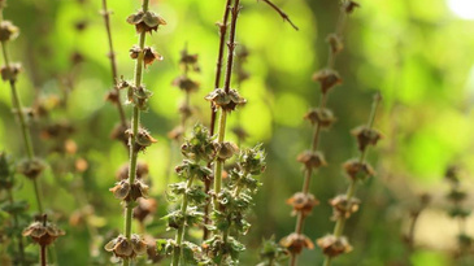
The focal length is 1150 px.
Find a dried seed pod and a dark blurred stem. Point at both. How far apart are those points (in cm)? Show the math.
Dried seed pod: pixel (43, 231), depth ~ 34.7 cm
Dark blurred stem: pixel (218, 84), depth ~ 37.4 cm
Difference across the image ~ 6.9 cm
Depth difference = 37.4 - 34.7 = 2.7 cm
Distance = sqrt(difference across the image**2 + depth difference**2) = sqrt(6.9**2 + 2.7**2) = 7.4 cm
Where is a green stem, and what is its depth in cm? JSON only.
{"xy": [218, 161], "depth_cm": 35.3}
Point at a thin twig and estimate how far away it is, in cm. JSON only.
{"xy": [270, 4], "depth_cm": 35.2}
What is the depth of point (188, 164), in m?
0.335
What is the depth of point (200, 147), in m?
0.333
